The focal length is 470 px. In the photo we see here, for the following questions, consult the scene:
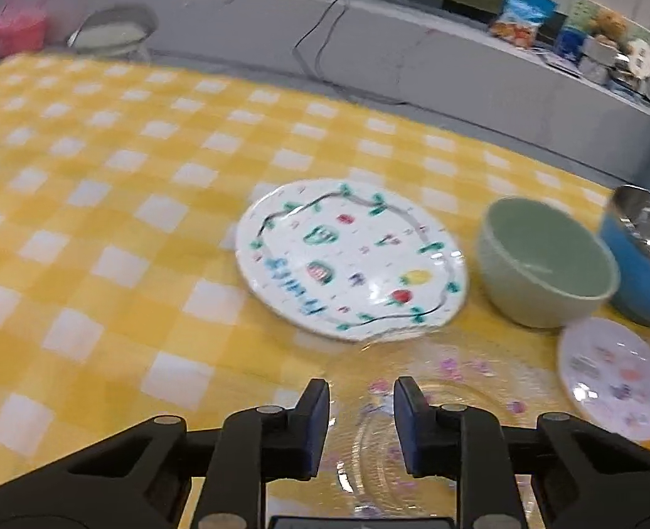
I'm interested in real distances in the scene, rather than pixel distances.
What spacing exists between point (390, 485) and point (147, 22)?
4.744 feet

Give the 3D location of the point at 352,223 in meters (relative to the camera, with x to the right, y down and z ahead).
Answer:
(0.019, -0.028, 0.327)

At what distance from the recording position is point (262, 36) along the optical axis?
1525 millimetres

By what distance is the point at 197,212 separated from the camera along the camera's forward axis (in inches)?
12.45

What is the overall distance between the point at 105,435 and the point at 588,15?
76.68 inches

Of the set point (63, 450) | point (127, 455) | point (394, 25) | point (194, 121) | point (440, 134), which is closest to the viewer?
point (127, 455)

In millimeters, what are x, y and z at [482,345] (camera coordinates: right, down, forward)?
(95, 48, 269)

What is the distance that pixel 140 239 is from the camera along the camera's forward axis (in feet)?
0.942

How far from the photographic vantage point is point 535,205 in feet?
0.994

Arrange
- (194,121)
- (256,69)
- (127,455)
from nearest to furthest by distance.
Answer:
(127,455) → (194,121) → (256,69)

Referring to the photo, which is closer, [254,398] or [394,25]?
[254,398]

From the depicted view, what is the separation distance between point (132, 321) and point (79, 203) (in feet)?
0.398

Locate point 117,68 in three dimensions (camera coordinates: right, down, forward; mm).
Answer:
(-252, -235, 490)

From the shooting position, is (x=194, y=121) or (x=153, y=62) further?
(x=153, y=62)

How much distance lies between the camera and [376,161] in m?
0.411

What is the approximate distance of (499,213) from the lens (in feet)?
0.971

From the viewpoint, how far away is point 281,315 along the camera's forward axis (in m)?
0.247

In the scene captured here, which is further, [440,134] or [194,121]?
[440,134]

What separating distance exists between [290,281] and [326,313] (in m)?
0.031

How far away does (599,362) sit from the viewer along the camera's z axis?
0.271m

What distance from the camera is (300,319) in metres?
0.247

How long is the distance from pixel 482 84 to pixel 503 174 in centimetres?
123.2

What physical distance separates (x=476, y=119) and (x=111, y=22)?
1.279 meters
